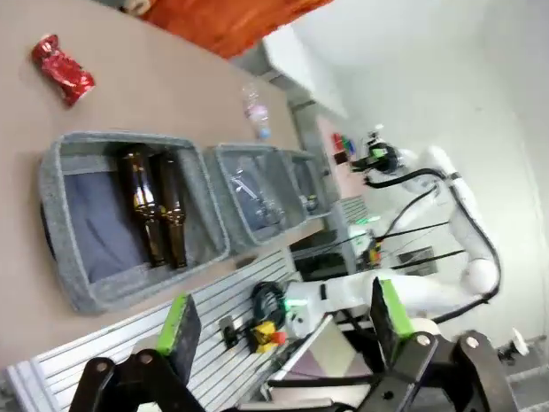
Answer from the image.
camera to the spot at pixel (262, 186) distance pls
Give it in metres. 0.87
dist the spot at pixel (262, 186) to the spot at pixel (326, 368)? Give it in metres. 0.71
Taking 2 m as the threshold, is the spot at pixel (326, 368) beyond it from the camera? no
